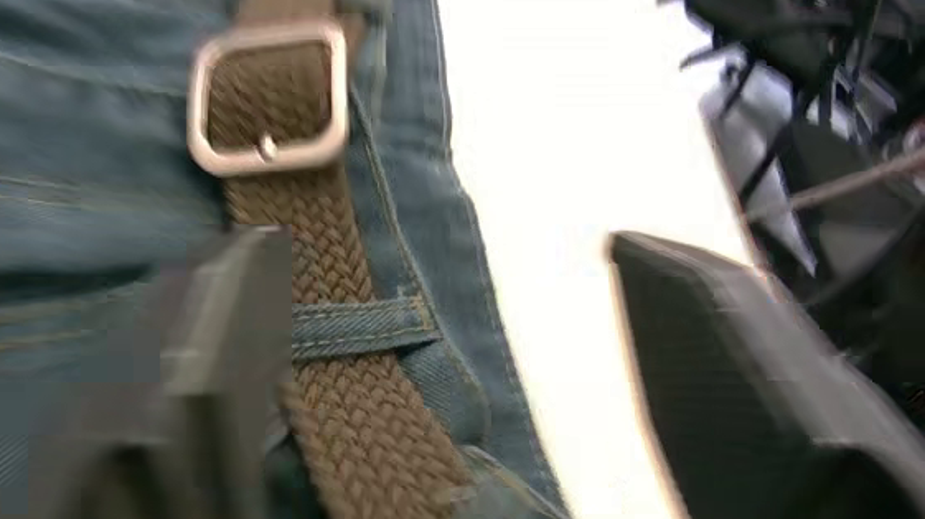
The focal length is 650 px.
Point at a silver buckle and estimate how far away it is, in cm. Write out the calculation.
Pixel: (295, 155)
Edges: (188, 107), (345, 92)
Span in pixels = √((345 - 188)² + (107 - 92)²) = 158 px
Actual span ≈ 3.8 cm
Depth = focal length · actual span / span in pixels = 650 · 3.8 / 158 = 15.6 cm
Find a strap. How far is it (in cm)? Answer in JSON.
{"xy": [385, 463], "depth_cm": 11.9}
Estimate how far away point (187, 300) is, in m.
0.067
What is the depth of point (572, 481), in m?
0.153
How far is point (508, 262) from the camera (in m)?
0.190
